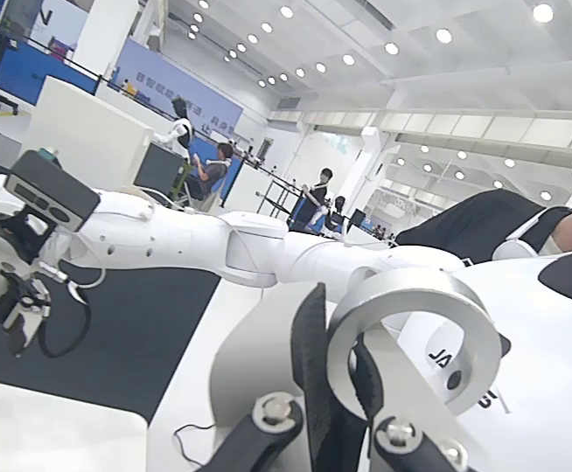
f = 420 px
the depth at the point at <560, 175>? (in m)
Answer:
Approximately 5.77 m.
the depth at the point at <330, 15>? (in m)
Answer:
Approximately 7.38 m.
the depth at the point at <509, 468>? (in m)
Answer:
Approximately 0.23 m.
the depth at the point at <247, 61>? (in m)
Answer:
Approximately 7.89 m.
